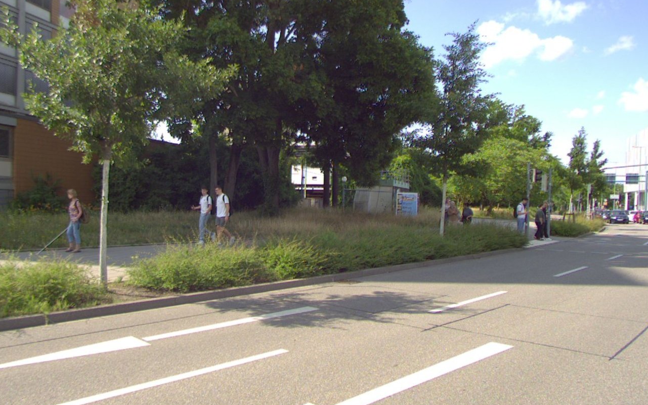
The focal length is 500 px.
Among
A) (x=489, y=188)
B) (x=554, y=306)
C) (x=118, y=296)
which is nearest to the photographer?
(x=118, y=296)

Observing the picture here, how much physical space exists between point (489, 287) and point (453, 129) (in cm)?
667

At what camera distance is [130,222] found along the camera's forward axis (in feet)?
60.2

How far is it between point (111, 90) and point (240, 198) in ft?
87.9

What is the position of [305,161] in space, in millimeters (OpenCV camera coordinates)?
(-1167, -2473, 31555)

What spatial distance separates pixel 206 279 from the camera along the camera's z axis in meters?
8.83

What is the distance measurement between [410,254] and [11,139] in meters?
19.3

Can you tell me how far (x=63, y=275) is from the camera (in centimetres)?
715

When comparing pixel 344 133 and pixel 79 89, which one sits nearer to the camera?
pixel 79 89

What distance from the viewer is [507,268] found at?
13.1m

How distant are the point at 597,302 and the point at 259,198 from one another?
25.7 metres

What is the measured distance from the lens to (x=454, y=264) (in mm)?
13940

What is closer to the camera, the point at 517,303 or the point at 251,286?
the point at 517,303

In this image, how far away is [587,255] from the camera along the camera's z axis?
1720cm

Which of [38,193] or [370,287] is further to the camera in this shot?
[38,193]

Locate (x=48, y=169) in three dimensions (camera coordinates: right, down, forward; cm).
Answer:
(-1374, -160, 2373)

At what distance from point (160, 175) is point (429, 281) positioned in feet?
77.2

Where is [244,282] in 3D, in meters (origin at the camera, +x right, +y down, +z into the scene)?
(-1.47, 1.43, 9.18)

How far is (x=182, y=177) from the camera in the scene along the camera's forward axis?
30693mm

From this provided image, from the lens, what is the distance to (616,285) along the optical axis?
10.7m

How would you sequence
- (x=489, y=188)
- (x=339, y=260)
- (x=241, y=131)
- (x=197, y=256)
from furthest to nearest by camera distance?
(x=489, y=188), (x=241, y=131), (x=339, y=260), (x=197, y=256)

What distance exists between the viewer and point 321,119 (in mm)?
20625

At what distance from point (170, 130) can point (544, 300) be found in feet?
45.9
